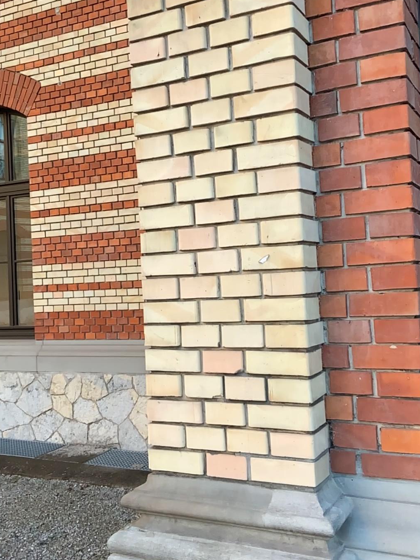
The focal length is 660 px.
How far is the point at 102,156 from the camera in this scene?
79.7 inches

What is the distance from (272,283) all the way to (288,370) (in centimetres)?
23

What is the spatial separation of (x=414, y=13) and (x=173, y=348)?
121 cm

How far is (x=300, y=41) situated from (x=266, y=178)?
41cm

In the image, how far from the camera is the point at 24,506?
4689 millimetres

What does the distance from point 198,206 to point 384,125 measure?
0.55m

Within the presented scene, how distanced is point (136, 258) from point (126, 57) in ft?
1.99

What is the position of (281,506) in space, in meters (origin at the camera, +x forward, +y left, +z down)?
(1.72, -0.18, 0.58)

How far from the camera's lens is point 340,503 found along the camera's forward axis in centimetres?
173

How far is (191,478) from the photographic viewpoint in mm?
1867

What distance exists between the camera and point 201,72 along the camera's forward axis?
182cm

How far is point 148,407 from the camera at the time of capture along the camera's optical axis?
1946 millimetres

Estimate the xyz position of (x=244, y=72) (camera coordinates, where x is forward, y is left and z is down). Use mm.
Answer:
(1753, -94, -561)

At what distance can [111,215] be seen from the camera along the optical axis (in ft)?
6.58

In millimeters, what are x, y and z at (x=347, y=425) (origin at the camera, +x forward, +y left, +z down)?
(1784, -368, 391)

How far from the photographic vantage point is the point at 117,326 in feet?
6.58

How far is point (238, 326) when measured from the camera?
179cm

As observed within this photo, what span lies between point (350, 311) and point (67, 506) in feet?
11.6
